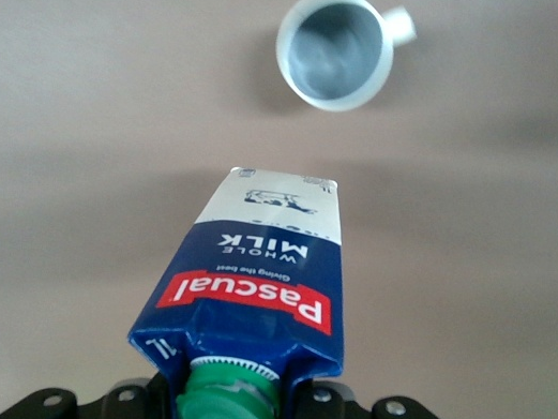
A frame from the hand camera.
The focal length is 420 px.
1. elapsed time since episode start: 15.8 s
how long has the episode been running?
It has been running for 15.8 s.
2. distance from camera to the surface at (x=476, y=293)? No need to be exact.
Depth: 48 cm.
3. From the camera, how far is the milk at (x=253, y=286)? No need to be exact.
Approximately 14 cm.
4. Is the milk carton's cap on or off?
The cap is on the carton.
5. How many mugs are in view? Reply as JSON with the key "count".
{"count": 1}
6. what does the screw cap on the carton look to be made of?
The cap looks like it's made of plastic.
